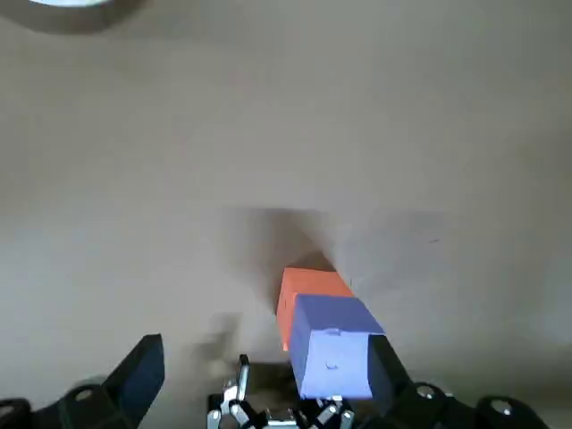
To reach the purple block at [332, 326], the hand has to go right.
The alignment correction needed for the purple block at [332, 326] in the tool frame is 1.6 in to the right and 1.4 in down.
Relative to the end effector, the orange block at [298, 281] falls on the right.
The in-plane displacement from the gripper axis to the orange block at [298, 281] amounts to 0.7 in to the right and 1.1 in down.
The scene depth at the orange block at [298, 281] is 12.9 in.
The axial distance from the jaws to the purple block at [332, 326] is 3.5 in.
